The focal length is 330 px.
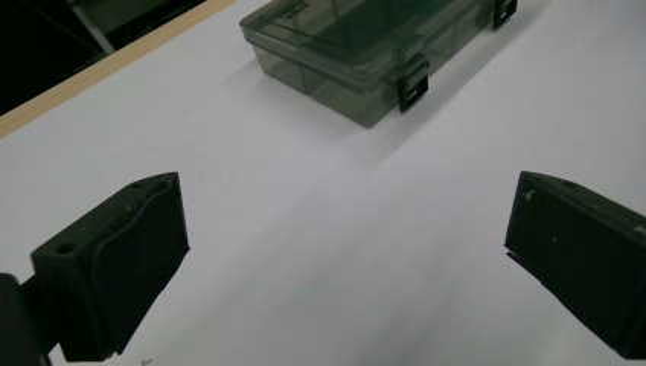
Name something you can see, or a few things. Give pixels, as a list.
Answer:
- box [366, 51]

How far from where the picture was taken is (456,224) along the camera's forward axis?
0.174 meters

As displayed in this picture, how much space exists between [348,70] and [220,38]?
8.31 inches

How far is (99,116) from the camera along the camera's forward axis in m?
0.300

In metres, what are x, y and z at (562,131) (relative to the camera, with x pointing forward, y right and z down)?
(0.197, 0.144, -0.031)

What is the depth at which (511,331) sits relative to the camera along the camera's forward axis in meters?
0.141

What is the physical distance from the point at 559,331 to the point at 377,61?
16.0 cm

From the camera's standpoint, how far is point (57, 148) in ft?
0.930

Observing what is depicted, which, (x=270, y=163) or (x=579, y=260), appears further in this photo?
(x=270, y=163)

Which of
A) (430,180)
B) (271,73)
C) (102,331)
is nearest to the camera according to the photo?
(102,331)

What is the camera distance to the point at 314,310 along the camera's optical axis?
0.530 ft

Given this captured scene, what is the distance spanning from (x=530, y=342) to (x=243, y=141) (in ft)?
0.677

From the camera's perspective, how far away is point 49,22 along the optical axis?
136.7 cm

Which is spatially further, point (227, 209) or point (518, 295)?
point (227, 209)

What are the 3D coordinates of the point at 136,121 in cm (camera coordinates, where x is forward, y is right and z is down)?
(28.6, -16.2, -5.4)

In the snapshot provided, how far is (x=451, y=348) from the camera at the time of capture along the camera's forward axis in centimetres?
14.1

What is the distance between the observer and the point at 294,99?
262mm

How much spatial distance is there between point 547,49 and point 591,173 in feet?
0.381
